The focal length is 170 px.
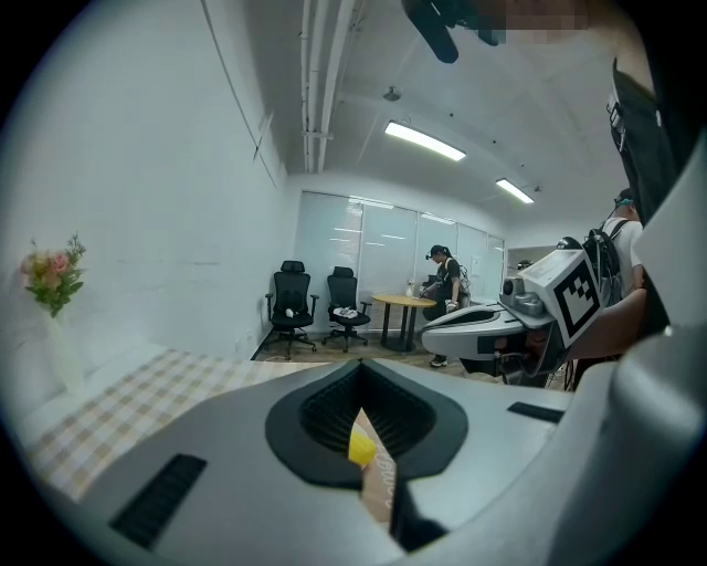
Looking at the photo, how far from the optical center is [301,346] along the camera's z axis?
210.9cm

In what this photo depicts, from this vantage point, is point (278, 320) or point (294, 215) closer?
point (278, 320)

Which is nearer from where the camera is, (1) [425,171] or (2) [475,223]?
(1) [425,171]

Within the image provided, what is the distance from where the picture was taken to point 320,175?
256.1 cm

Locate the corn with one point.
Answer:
[361,444]

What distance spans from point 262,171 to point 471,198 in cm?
411.5

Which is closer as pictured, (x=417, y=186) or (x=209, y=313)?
(x=209, y=313)

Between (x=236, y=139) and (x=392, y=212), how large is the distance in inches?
100.51

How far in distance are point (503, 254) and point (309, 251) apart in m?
4.715

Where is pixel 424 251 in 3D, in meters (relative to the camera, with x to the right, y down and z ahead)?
(1.290, -0.497, 3.031)

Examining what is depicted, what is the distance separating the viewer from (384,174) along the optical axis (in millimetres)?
2797

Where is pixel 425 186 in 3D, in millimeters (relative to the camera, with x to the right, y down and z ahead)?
(1388, -1843, 2987)

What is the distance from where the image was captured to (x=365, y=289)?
9.220 ft

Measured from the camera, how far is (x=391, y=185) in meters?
2.842

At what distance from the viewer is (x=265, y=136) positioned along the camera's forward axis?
4.224 ft

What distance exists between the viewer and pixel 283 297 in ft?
7.101

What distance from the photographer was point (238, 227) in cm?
116.2

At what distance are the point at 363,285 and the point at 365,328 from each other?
749 mm
